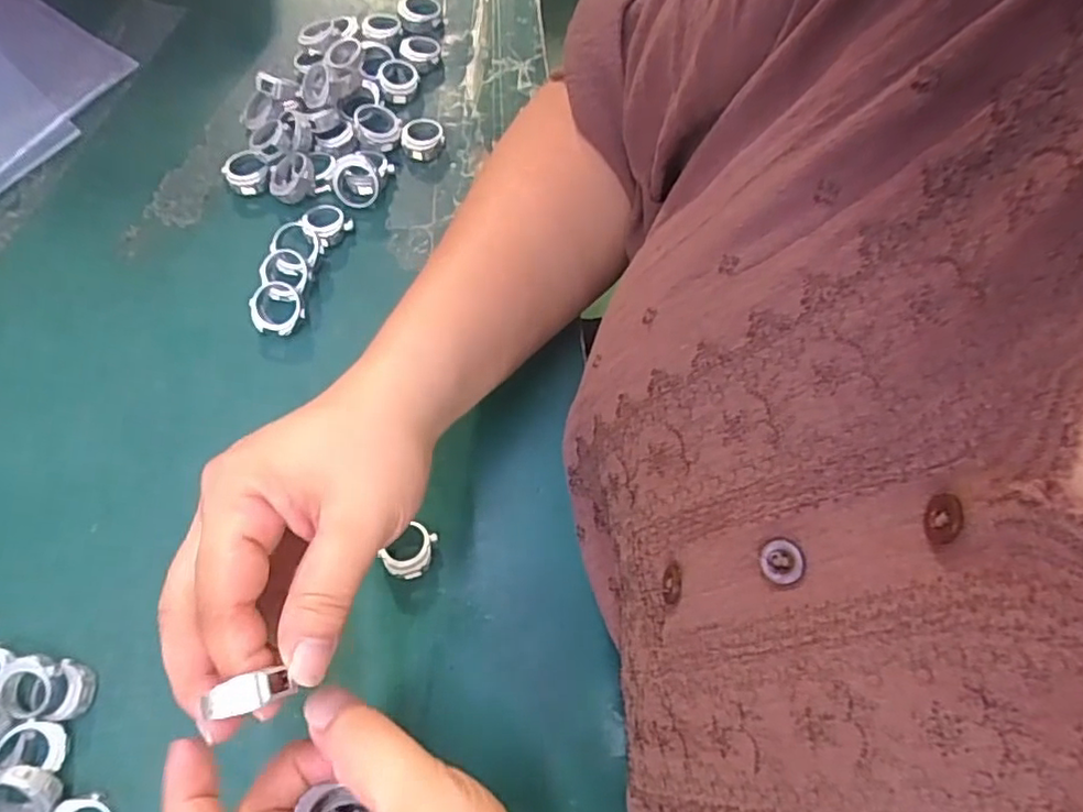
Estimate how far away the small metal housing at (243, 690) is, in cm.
20.2
